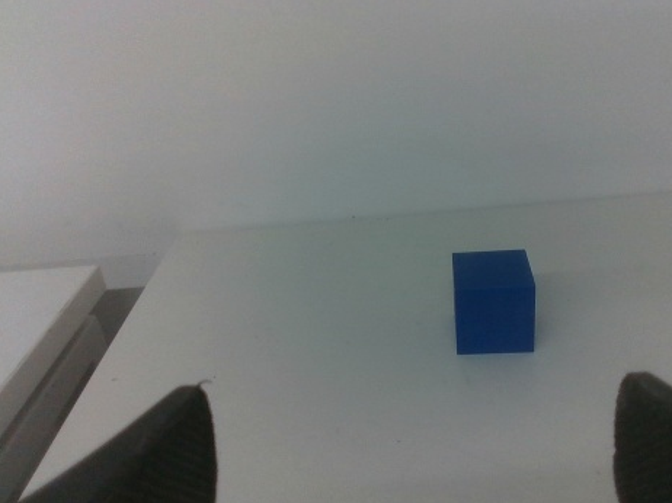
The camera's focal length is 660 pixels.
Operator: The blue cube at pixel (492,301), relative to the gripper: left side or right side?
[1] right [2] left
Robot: [1]
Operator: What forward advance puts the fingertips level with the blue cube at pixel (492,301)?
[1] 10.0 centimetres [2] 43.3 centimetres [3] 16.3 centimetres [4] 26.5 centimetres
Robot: [4]
